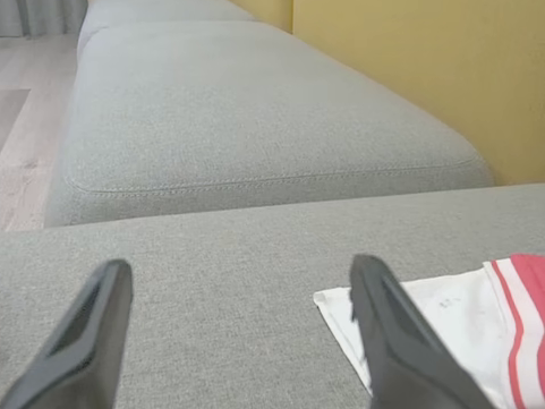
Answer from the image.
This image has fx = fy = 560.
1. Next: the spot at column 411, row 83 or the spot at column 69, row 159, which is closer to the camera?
the spot at column 69, row 159
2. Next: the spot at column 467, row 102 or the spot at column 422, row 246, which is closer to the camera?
the spot at column 422, row 246
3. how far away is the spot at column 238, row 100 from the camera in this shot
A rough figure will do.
79cm
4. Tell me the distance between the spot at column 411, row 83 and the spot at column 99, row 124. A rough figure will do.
55cm
